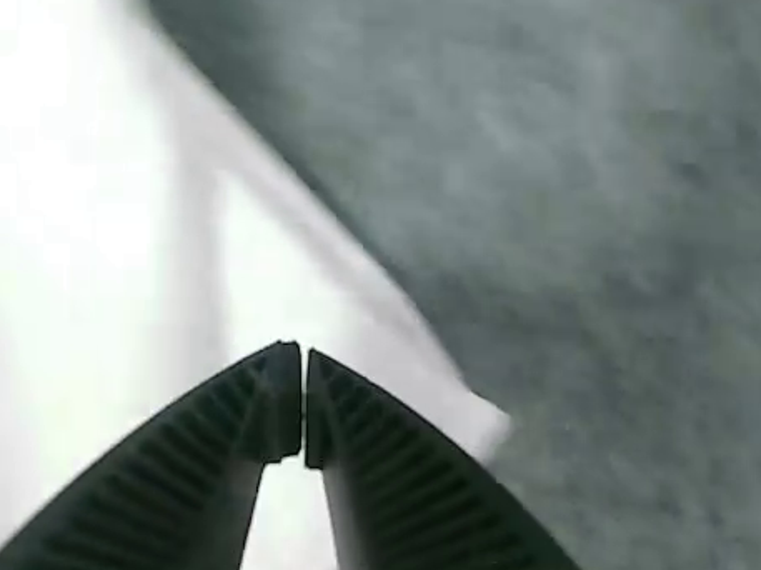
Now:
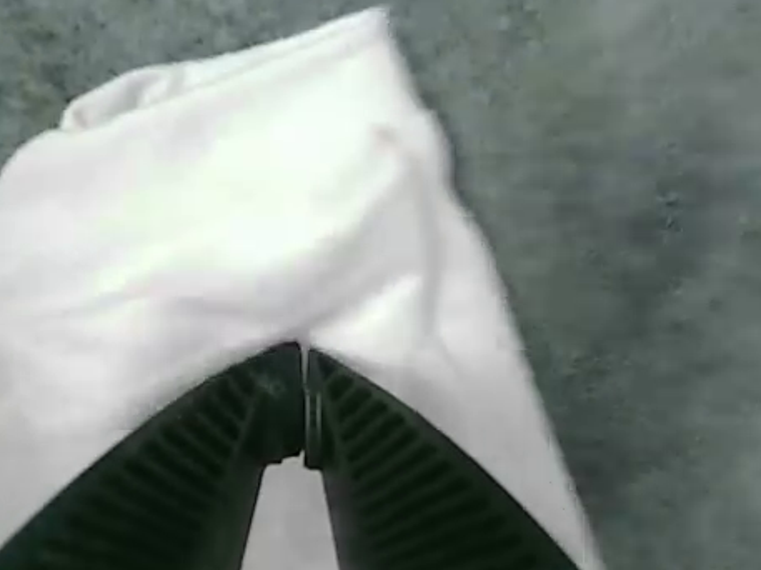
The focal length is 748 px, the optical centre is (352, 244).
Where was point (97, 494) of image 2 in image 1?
on the gripper
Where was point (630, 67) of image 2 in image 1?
out of view
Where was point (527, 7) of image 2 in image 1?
out of view
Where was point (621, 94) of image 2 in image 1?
out of view
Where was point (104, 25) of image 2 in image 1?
out of view
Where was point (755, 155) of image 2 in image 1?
out of view
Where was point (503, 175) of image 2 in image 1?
out of view
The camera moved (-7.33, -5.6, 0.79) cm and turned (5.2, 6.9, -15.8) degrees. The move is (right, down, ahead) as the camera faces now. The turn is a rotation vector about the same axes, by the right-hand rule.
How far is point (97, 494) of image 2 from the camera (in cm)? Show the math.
Match in image 1: it moves with the camera, so can't triangulate
Depth ~ 9.0 cm
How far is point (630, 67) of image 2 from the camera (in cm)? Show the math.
Match in image 1: out of view, so can't triangulate
Depth ~ 14.0 cm
